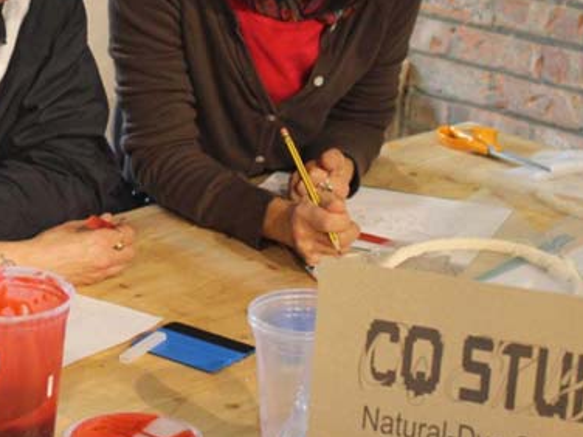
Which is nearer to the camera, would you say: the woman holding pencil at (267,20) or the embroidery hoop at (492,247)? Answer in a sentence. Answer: It's the embroidery hoop.
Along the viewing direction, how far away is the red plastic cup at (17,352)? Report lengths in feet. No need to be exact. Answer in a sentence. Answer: The red plastic cup at (17,352) sits about 6 ft away.
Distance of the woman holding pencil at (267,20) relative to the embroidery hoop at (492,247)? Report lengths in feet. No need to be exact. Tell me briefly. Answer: About 2 ft apart.
